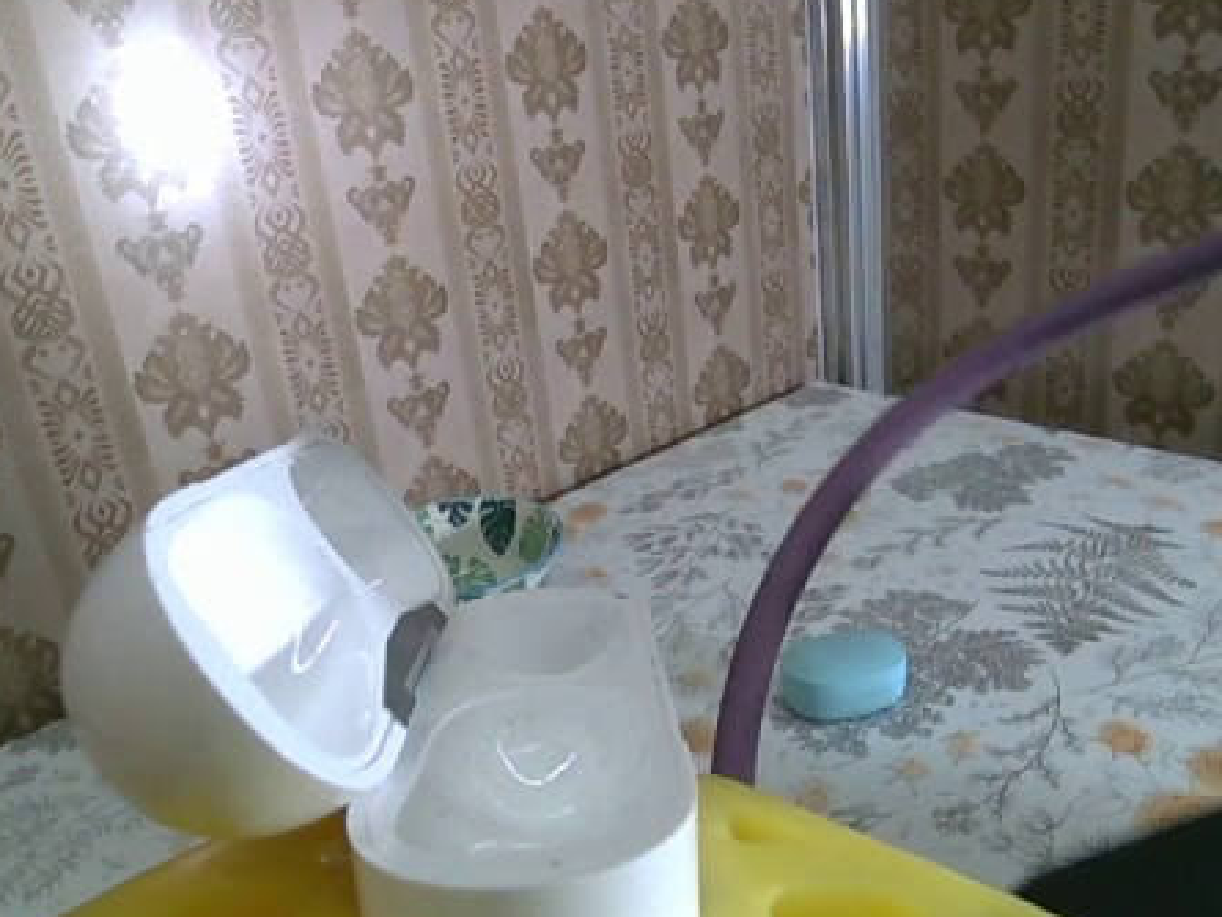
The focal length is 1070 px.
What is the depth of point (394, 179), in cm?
66.5
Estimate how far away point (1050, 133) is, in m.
0.77
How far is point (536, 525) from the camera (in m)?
0.63
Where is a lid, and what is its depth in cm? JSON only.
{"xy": [254, 635], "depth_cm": 6.4}
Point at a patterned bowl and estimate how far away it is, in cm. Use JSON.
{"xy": [498, 542], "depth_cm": 64.9}
